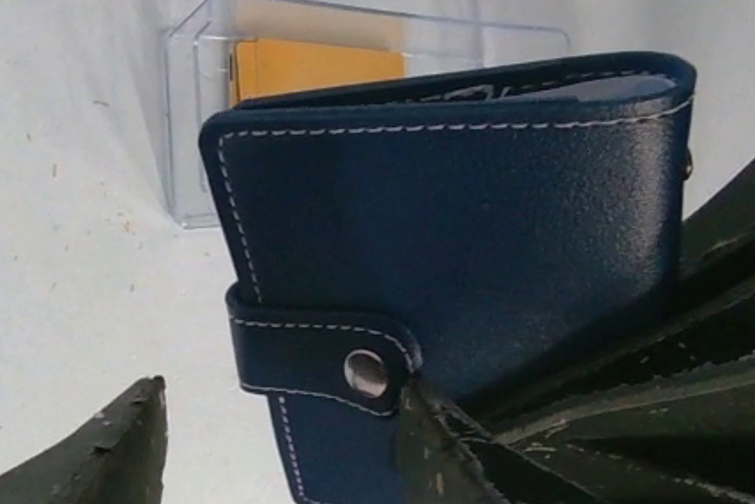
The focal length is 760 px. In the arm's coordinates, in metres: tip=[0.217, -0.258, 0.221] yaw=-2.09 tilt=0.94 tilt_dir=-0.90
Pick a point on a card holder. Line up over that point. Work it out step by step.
Card holder: at (448, 206)
Going straight down, the gripper lands at: (275, 400)
Gap right in the picture ≈ 0.012 m
Gap up in the picture ≈ 0.035 m
Picture right, in the arm's axes = (cos(yaw), sin(yaw)) = (cos(-2.09), sin(-2.09)) = (-0.496, -0.868)
Picture up, in the arm's axes = (-sin(yaw), cos(yaw)) = (0.868, -0.496)
Move = gap right × picture right + gap up × picture up = 0.012 × (-0.496, -0.868) + 0.035 × (0.868, -0.496) = (0.024, -0.028) m
Goal = tip + move = (0.217, -0.258) + (0.024, -0.028) = (0.241, -0.286) m
Length of the move = √(0.024² + (-0.028)²) = 0.037 m
Already lined up (within 0.02 m)? 0.037 ≥ 0.02, so no
